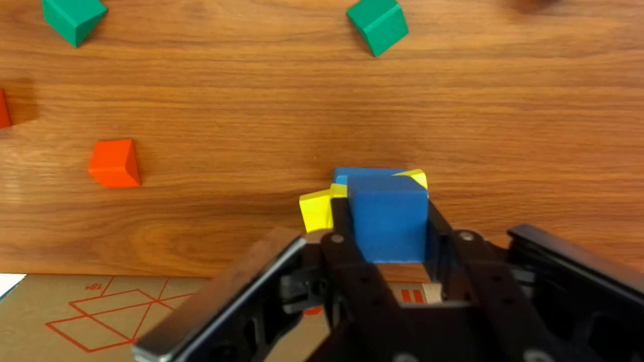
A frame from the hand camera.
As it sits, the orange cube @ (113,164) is 2 centimetres tall.
